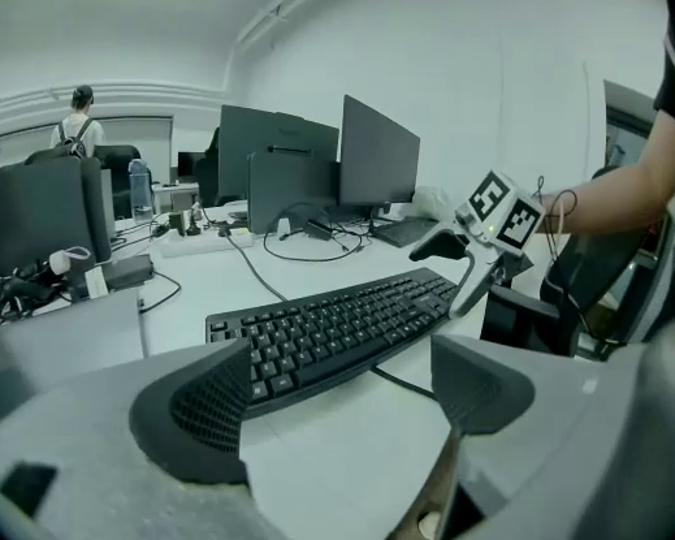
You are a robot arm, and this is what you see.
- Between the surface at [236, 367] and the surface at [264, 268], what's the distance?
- 36.7 centimetres
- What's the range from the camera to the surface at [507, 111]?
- 67.2 centimetres
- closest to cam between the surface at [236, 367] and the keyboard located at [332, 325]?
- the surface at [236, 367]
